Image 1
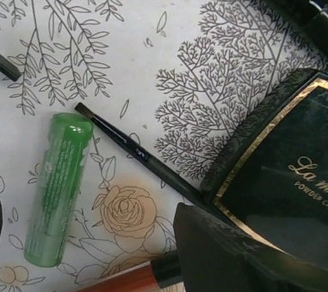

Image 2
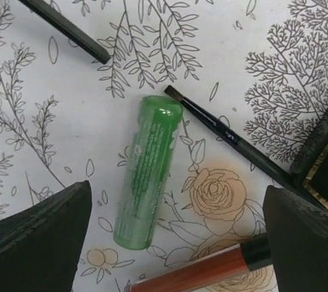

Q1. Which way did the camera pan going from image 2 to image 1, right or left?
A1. right

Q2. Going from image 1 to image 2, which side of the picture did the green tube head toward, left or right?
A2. right

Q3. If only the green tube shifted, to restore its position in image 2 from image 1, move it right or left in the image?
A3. right

